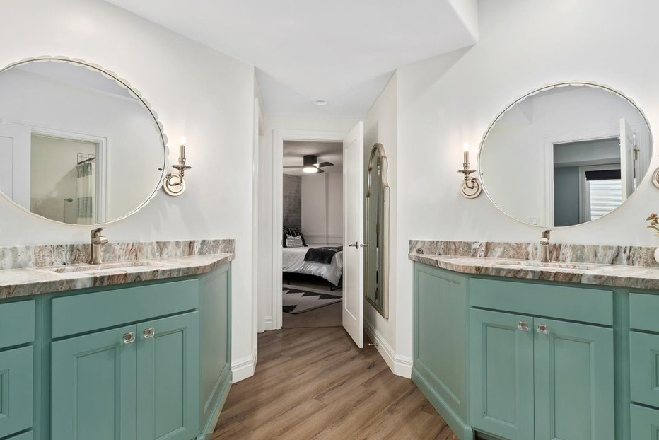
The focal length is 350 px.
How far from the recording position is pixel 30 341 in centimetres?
119

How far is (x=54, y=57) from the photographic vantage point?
5.70ft

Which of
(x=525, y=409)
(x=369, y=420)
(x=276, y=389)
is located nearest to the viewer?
(x=525, y=409)

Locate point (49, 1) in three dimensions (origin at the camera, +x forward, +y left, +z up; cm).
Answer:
(174, 139, 109)

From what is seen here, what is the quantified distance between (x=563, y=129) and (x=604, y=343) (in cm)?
121

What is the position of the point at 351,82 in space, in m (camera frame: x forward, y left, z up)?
(2.99, -0.18, 1.17)

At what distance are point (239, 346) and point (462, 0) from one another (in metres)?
2.72

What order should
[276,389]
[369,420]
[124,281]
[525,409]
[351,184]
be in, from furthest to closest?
[351,184]
[276,389]
[369,420]
[525,409]
[124,281]

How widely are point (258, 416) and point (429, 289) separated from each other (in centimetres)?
132

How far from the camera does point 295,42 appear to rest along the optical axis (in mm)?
2324

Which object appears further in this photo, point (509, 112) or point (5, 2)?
point (509, 112)

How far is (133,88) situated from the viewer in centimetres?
200

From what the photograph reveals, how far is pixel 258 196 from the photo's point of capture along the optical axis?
3601 millimetres

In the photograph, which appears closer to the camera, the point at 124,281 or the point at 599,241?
the point at 124,281

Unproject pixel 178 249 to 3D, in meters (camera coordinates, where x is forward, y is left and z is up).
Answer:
(2.20, 0.95, -0.18)

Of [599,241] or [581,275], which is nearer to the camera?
[581,275]

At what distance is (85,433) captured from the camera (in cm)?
130

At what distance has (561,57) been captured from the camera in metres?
2.06

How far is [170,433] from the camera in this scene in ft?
5.13

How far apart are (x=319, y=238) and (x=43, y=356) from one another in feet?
24.2

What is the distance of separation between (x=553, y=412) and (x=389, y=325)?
144 centimetres

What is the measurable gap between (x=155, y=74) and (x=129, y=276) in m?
1.36

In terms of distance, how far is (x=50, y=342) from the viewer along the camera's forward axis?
1.23 metres
